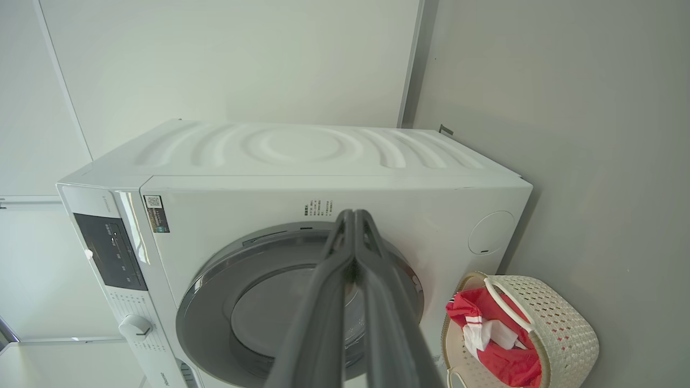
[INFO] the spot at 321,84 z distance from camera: 35.0 in.
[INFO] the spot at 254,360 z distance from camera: 22.2 in.
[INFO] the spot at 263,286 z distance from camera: 18.3 in.
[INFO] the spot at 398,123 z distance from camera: 39.5 in.
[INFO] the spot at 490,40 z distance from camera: 27.2 in.
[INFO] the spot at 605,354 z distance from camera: 15.3 in.
